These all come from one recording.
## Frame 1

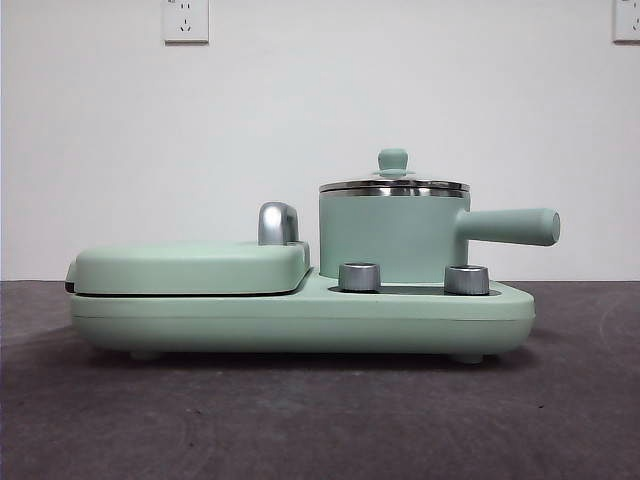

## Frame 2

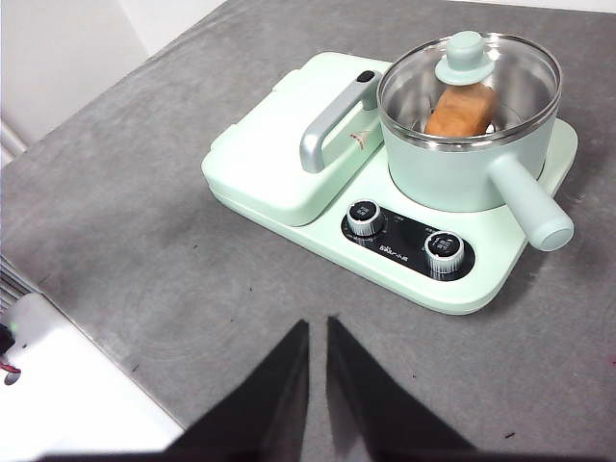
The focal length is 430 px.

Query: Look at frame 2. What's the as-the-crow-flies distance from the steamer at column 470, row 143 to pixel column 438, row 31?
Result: 18.1 inches
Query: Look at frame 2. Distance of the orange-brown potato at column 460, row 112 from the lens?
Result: 15.1 inches
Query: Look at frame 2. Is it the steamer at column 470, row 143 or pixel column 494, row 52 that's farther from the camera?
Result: pixel column 494, row 52
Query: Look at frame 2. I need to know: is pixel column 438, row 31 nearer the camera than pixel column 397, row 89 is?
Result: no
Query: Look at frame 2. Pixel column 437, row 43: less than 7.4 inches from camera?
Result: no
